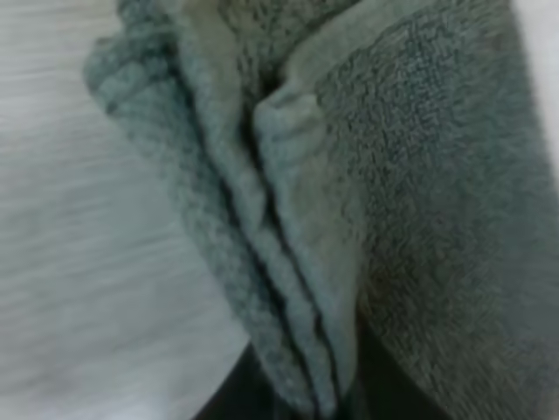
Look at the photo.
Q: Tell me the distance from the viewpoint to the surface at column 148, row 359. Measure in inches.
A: The surface at column 148, row 359 lies at roughly 6.1 inches from the camera.
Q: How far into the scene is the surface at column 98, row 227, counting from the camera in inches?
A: The camera is separated from the surface at column 98, row 227 by 5.7 inches.
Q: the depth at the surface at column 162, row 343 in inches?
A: The surface at column 162, row 343 is at a depth of 6.1 inches.
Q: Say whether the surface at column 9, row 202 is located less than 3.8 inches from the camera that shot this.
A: No.
